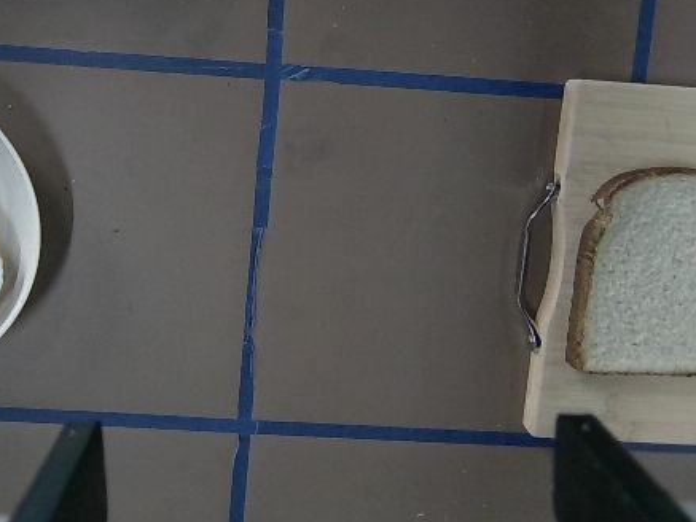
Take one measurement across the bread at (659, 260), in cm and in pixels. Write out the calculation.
Actual size ≈ 13.4 cm
Edges: (650, 372), (668, 168)
Apparent size = √((668 - 650)² + (372 - 168)²) = 205 px
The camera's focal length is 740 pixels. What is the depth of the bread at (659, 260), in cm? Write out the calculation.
Depth = focal length × actual size / apparent size = 740 × 13.4 / 205 = 48.4 cm
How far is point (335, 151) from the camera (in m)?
0.48
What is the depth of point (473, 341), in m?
0.50
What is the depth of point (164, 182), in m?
0.48
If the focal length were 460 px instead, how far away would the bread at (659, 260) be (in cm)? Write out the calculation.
Depth = focal length × actual size / apparent size = 460 × 13.4 / 205 = 30.1 cm
